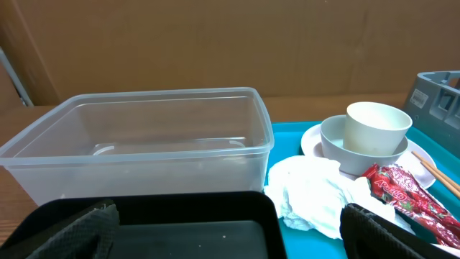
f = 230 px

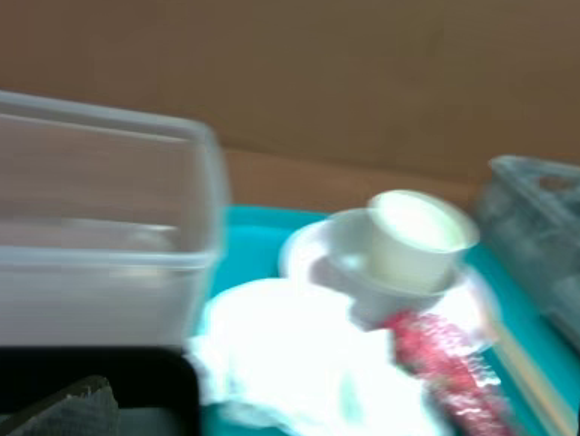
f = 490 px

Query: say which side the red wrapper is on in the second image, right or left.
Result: Right.
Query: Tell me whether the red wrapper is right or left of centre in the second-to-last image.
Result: Right.
